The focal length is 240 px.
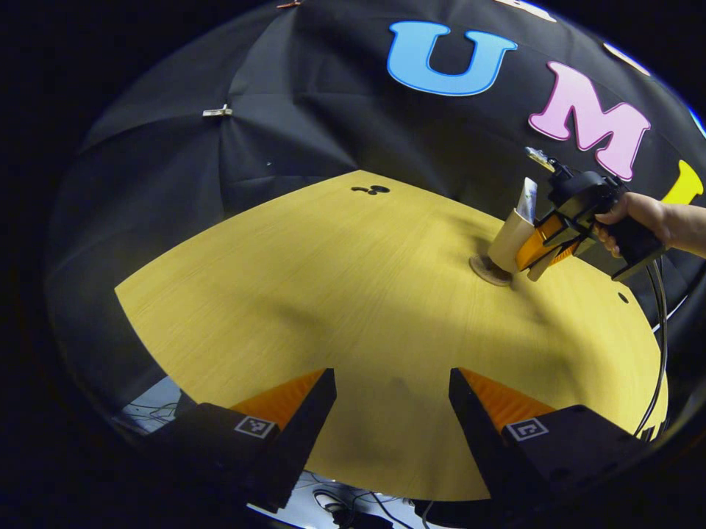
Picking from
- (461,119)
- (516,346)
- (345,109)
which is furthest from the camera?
(345,109)

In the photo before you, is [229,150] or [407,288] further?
[229,150]

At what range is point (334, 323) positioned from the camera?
24.0 centimetres

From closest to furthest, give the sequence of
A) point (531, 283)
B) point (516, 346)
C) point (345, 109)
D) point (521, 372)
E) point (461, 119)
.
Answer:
point (521, 372) → point (516, 346) → point (531, 283) → point (461, 119) → point (345, 109)

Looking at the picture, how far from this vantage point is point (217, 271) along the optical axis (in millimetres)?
270

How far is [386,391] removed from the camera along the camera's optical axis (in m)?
0.182

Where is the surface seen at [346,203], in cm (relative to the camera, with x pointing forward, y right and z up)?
(48.4, -1.8, 14.7)

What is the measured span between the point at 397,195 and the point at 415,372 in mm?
504

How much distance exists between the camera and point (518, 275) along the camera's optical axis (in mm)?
370

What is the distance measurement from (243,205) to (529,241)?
69.7 centimetres

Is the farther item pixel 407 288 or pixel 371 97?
pixel 371 97

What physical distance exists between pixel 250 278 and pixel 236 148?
52.0 cm

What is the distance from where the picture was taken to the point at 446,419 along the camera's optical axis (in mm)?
157

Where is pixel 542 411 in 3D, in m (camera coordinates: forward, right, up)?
(0.061, 0.084, -0.080)

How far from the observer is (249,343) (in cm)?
20.3

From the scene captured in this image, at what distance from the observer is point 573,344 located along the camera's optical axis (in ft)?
0.741

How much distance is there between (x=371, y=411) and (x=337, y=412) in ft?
0.095

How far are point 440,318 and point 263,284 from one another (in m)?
0.217

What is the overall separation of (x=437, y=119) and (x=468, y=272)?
1.489 ft

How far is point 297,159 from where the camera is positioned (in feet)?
2.024

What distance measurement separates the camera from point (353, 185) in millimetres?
582

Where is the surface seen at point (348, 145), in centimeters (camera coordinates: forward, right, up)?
(61.4, -2.7, 39.5)

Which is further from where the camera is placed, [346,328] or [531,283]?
[531,283]
